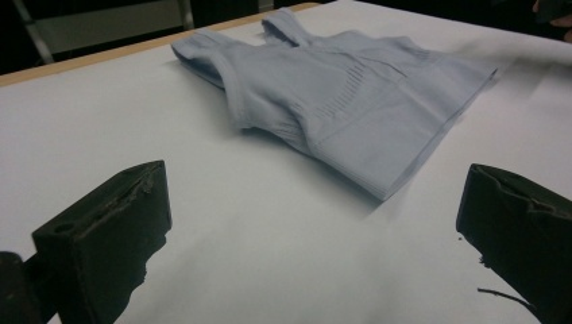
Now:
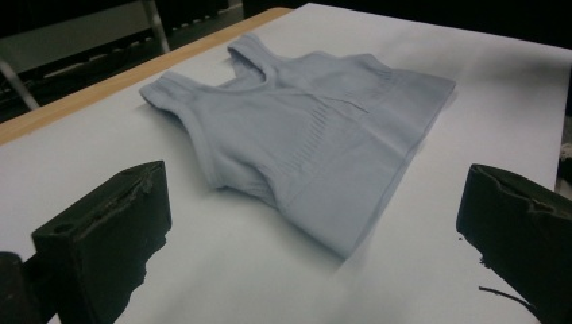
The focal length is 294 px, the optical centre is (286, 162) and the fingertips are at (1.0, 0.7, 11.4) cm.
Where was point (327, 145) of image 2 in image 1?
[362, 99]
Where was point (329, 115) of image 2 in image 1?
[366, 74]
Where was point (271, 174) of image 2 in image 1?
[304, 112]
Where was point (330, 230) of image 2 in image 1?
[365, 170]
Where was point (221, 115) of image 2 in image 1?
[254, 62]
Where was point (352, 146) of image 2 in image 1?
[389, 104]
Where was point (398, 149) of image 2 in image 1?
[437, 115]
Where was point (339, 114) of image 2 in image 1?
[376, 74]
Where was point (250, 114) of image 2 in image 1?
[283, 64]
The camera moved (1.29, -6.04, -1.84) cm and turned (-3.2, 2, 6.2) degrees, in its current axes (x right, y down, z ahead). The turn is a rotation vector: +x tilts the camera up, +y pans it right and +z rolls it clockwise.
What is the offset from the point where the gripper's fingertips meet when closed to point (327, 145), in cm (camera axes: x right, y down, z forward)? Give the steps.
In image 1: (362, 99)
Lens distortion: small
With the camera's turn undone = (362, 99) rotated by (3.2, -2, -6.2) degrees = (344, 75)
Shift in y = 75 - 145 = -70 px
Pixels from centre = 75 - 162 = -87 px
Depth = (focal length · move down - pixels from centre · move ahead) / shift = (294 · (-6.04) - (-87) · (-1.84)) / (-70) = (-1775.76 - 160.08) / (-70) = -1935.84 / (-70) = 27.7 cm
Right of the camera = (x - centre x) · depth / focal length = (327 - 286) · 27.7 / 294 = 3.9 cm
Down from the camera = (y - centre y) · depth / focal length = (145 - 162) · 27.7 / 294 = -1.6 cm
From the fingertips = (right, down, depth) - fingertips = (3.9, -1.6, 27.7) - (1.0, 0.7, 11.4) = (2.9, -2.3, 16.3) cm
If I closed now, would that point be between the fingertips? no
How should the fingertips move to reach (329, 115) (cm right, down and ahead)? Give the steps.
In image 1: (366, 74)
Lens distortion: small
With the camera's turn undone = (366, 74) rotated by (3.2, -2, -6.2) degrees = (346, 49)
Shift in y = 49 - 115 = -66 px
Pixels from centre = 49 - 162 = -113 px
Depth = (focal length · move down - pixels from centre · move ahead) / shift = (294 · (-6.04) - (-113) · (-1.84)) / (-66) = (-1775.76 - 207.92) / (-66) = -1983.68 / (-66) = 30.1 cm
Right of the camera = (x - centre x) · depth / focal length = (329 - 286) · 30.1 / 294 = 4.4 cm
Down from the camera = (y - centre y) · depth / focal length = (115 - 162) · 30.1 / 294 = -4.8 cm
From the fingertips = (right, down, depth) - fingertips = (4.4, -4.8, 30.1) - (1.0, 0.7, 11.4) = (3.4, -5.5, 18.7) cm
If I closed now, would that point be between the fingertips? no
